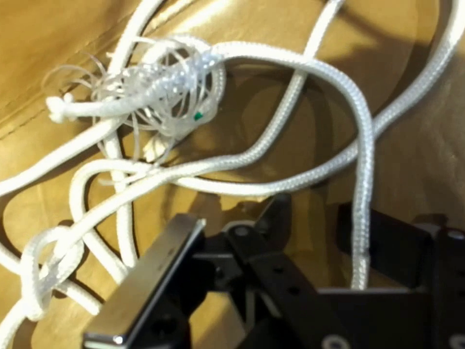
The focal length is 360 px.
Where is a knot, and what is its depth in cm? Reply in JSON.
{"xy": [40, 279], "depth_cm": 15.8}
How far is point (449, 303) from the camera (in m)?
0.081
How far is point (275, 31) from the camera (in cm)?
15.4
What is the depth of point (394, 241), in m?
0.132
